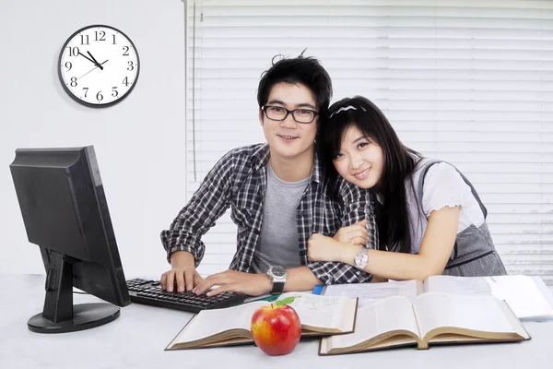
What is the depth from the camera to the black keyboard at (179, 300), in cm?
125.0
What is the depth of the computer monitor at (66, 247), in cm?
105.4
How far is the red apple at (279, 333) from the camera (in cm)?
86.0
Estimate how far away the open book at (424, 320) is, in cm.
90.6
